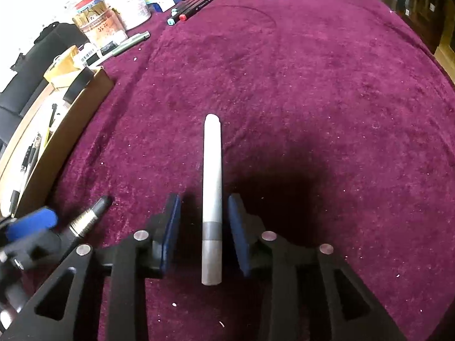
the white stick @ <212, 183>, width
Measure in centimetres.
1.3cm

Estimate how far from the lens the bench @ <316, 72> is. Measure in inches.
6.6in

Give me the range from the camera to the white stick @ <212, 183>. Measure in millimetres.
129mm

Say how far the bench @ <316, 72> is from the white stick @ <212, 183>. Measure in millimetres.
157mm

